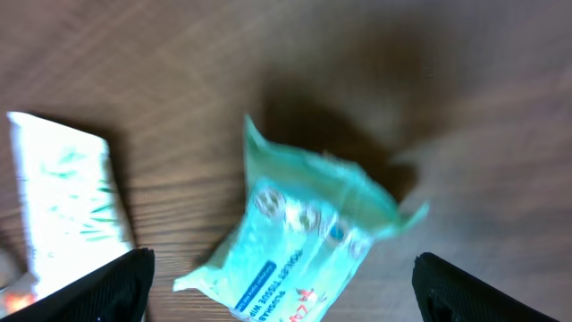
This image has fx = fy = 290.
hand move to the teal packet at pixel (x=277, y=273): Left: 0.3 cm; down: 2.8 cm; forward: 2.4 cm
